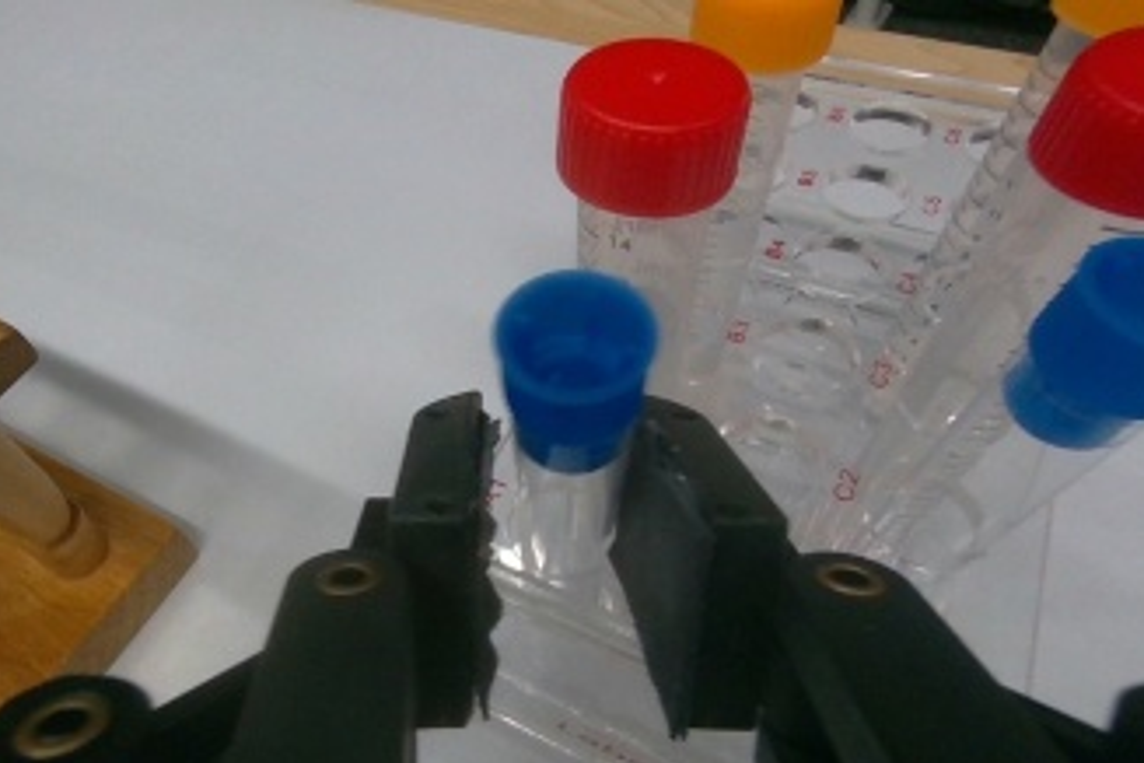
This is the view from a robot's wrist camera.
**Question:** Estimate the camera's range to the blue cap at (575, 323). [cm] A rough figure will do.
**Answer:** About 7cm.

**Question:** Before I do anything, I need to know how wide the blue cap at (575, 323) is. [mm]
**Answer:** About 13mm.

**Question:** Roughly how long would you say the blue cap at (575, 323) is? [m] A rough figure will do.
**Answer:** About 0.02m.

